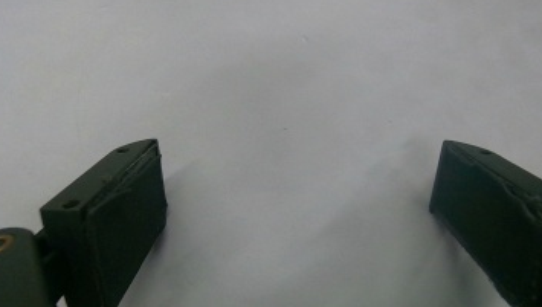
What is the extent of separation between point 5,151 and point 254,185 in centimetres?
8.0

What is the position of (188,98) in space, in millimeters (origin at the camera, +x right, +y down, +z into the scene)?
(-29, -19, 117)

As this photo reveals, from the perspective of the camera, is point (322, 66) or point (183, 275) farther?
point (322, 66)

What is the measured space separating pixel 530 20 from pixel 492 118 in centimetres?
5.7

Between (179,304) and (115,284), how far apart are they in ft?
0.078

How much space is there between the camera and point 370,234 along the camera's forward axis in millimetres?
95

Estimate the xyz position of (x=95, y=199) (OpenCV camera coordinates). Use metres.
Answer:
(-0.034, 0.009, 0.064)

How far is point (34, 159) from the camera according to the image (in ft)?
0.344

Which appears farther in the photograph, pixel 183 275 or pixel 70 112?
pixel 70 112

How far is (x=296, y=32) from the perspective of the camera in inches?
5.15

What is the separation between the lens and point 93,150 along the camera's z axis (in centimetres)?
10.7

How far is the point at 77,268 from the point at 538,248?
8.6cm

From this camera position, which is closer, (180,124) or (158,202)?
(158,202)

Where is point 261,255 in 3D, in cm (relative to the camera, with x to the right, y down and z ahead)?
(-0.3, 2.9, 9.2)

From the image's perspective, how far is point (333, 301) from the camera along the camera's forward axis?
87 millimetres

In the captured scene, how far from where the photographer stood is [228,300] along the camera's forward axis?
0.285 feet

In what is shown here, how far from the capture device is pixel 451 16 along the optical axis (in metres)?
0.136

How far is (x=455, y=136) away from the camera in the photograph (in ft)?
0.361

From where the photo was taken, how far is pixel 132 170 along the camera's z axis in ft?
0.249

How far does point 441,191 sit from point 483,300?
3.2cm

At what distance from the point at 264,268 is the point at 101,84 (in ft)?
0.281
